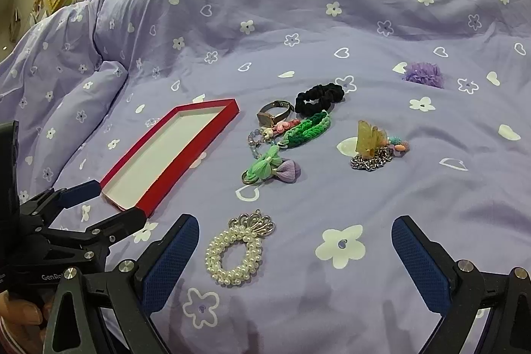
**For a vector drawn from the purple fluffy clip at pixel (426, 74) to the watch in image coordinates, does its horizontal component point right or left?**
left

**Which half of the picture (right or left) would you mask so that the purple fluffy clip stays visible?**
left

